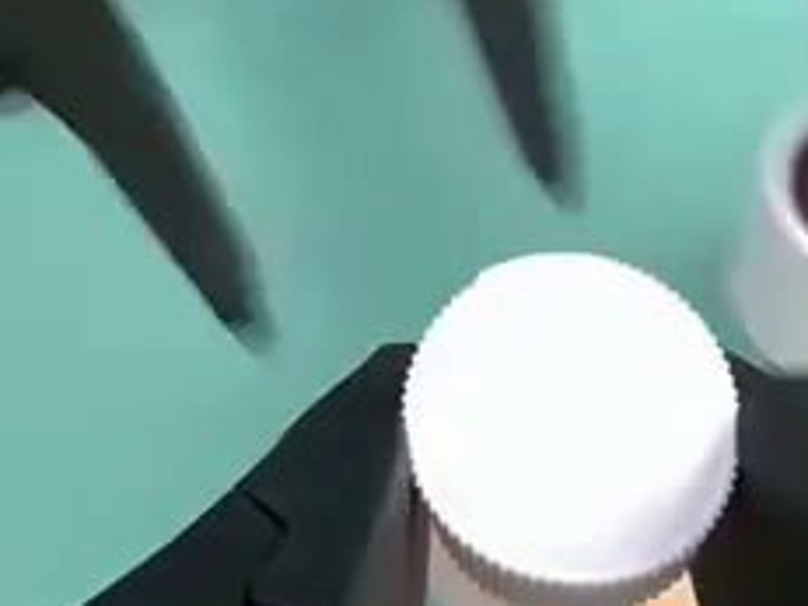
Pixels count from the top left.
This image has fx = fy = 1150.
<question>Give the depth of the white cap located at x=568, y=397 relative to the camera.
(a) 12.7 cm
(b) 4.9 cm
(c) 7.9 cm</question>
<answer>(c) 7.9 cm</answer>
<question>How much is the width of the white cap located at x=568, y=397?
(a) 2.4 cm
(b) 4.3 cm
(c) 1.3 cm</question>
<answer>(a) 2.4 cm</answer>
